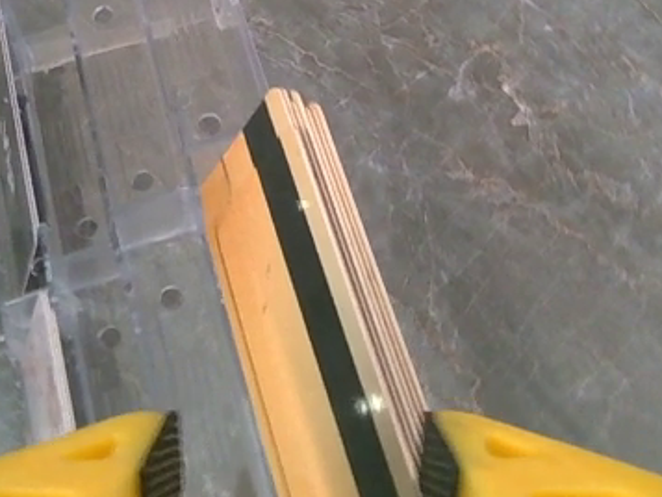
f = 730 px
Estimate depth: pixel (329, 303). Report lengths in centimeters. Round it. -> About 13 centimeters.
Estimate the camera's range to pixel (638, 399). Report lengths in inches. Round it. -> Maybe 9 inches.
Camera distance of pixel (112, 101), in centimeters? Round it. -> Close to 27 centimeters.
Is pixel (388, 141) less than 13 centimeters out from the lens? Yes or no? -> No
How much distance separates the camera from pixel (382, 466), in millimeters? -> Close to 128 millimeters.
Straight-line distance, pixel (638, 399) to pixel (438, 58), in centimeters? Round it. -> 14 centimeters
